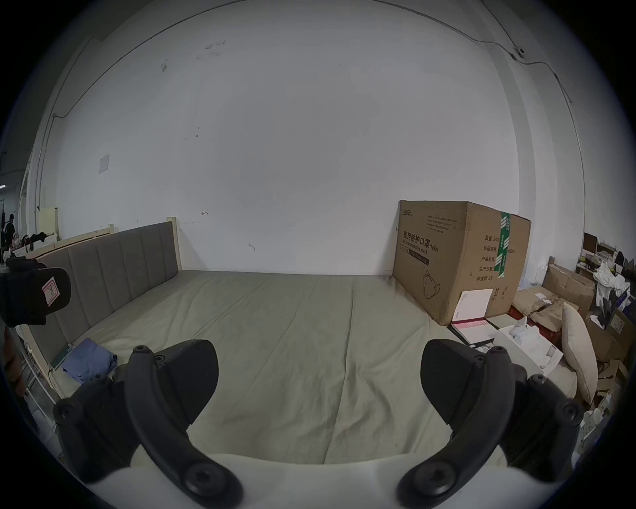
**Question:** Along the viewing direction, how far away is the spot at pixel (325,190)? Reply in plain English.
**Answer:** The depth of the spot at pixel (325,190) is 106.8 centimeters.

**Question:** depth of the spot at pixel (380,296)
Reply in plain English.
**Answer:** From the viewpoint of this photo, the spot at pixel (380,296) is 88.9 centimeters away.

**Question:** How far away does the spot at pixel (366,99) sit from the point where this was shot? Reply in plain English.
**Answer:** Along the camera's viewing axis, the spot at pixel (366,99) is 91.0 centimeters out.

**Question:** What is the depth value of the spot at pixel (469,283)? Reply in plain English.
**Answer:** The camera is separated from the spot at pixel (469,283) by 58.1 centimeters.

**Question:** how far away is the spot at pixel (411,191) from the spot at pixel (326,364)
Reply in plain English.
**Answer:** The 3D distance between the spot at pixel (326,364) and the spot at pixel (411,191) comes to 109.0 centimeters.

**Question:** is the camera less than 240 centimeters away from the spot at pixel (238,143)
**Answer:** Yes

